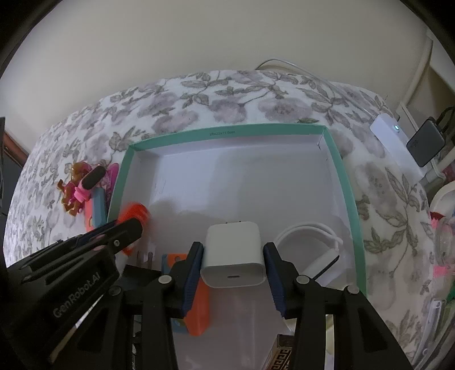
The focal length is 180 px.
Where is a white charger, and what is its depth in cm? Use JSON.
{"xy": [231, 258], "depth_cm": 9.9}
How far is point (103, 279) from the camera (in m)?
0.060
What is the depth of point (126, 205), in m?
0.170
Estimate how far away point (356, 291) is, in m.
0.059
